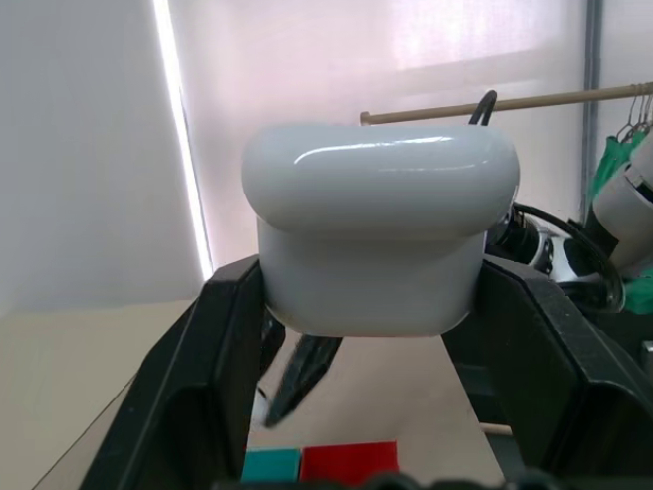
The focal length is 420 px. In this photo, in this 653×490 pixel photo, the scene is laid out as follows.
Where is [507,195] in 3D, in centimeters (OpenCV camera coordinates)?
(3.3, -0.9, 7.5)

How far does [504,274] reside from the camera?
83mm

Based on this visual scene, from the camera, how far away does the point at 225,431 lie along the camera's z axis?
0.07 m

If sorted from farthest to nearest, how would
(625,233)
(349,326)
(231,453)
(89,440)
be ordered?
(89,440) > (625,233) > (349,326) > (231,453)

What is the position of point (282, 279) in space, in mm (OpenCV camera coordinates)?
(-9, 8, 92)

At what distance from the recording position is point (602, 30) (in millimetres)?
1015

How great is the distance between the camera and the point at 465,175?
0.07m

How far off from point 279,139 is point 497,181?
0.130ft

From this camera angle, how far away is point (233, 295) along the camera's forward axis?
0.08 metres

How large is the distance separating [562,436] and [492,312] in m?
0.03

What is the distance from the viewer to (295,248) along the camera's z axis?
0.286ft

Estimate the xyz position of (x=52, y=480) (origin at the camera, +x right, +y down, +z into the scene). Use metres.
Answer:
(-0.242, 0.209, 0.364)

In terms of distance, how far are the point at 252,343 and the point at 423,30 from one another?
1.15m

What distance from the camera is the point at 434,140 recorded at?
0.242 ft

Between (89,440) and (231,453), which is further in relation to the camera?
(89,440)

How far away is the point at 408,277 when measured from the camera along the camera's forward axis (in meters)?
0.09

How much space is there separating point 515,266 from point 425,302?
20 millimetres

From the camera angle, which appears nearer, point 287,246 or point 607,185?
point 287,246

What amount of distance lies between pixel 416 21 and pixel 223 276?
1150 millimetres

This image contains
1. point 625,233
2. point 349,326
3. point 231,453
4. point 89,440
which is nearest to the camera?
point 231,453

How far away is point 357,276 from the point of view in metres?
0.09

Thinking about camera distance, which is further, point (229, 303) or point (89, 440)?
point (89, 440)
